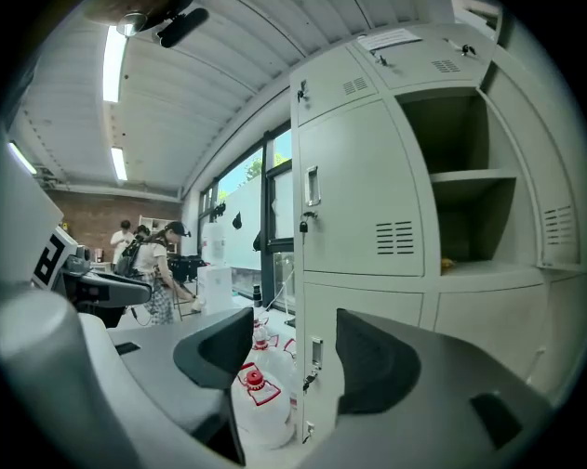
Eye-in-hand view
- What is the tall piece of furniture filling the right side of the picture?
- A metal locker cabinet
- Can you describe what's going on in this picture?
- A gripper's two dark-tipped jaws reach into a bright room with a white ribbed ceiling and strip lights. Pale metal storage stands on the right, with plastic containers on the floor beside it. A few people are gathered in the background on the left, near a brick wall and some equipment.
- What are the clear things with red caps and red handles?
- Large plastic water jugs
- Tell me the depth offset from the spot at <380, 226> to the spot at <272, 341>. Report lengths in inches. Tell me briefly.
- About 17.2 inches.
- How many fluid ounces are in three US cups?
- 24 fluid ounces
